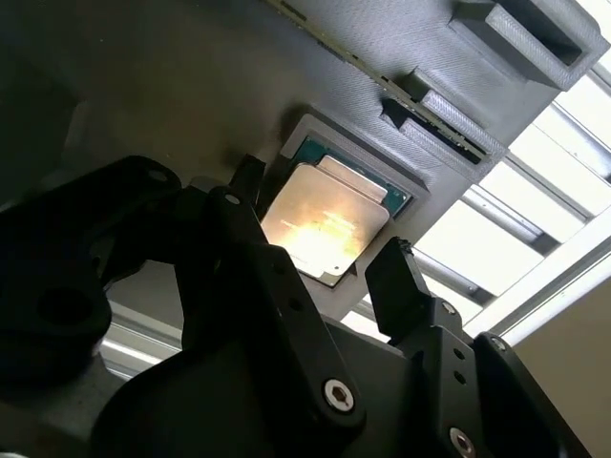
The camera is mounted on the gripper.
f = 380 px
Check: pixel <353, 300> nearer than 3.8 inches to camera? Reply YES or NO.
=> NO.
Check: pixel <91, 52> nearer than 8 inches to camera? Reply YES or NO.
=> YES.
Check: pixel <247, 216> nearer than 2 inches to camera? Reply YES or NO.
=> NO.
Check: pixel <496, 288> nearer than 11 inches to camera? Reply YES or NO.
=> YES.
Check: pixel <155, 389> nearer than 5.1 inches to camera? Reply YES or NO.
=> YES.
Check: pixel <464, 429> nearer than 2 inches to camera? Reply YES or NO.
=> NO.
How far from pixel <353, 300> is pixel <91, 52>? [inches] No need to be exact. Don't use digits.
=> Six inches.
